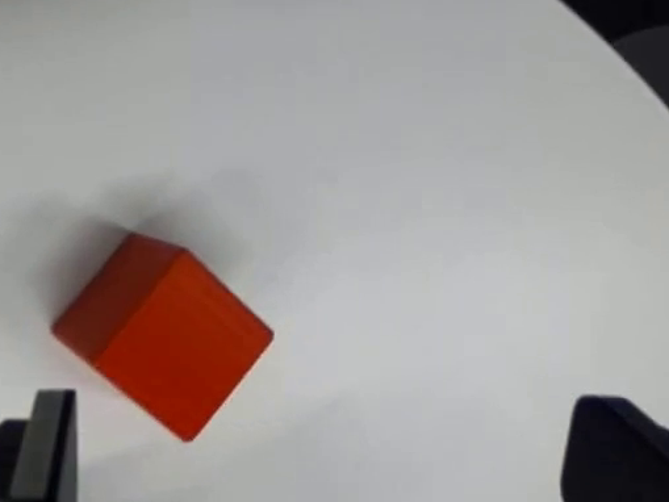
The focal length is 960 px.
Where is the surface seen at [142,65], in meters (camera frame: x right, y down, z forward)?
(-0.068, -0.066, 0.339)

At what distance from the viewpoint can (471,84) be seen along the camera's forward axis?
0.416 m

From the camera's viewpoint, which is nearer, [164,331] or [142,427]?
[164,331]

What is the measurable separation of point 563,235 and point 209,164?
0.582 feet

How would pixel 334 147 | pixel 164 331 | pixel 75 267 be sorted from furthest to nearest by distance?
pixel 334 147, pixel 75 267, pixel 164 331

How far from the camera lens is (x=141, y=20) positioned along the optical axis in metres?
0.336

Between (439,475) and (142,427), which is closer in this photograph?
(142,427)

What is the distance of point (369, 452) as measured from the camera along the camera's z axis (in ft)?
1.381

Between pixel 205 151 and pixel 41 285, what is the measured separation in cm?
7.9

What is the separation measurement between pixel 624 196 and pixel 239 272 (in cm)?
19.5

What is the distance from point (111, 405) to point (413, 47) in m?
0.184

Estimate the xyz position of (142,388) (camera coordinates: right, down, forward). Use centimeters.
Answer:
(-6.3, 4.6, 31.3)

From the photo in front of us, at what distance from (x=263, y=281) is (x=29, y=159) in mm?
105

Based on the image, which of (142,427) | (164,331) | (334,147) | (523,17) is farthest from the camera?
(523,17)

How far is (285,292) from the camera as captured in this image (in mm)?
385

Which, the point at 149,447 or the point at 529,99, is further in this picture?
the point at 529,99

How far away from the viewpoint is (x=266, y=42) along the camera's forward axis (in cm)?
36.3

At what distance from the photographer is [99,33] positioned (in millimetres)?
329

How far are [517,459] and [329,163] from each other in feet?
0.578

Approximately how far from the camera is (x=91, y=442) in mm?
350

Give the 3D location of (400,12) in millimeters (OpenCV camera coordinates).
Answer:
(24, -92, 392)

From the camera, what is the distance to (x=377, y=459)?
1.391 feet

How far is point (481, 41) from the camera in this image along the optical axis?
414mm
